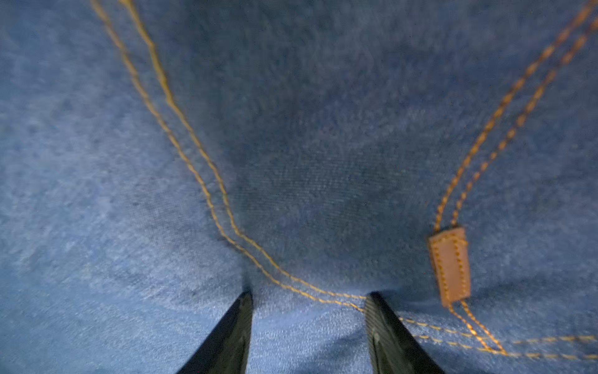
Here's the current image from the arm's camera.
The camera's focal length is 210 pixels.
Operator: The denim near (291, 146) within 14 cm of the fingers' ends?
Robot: Yes
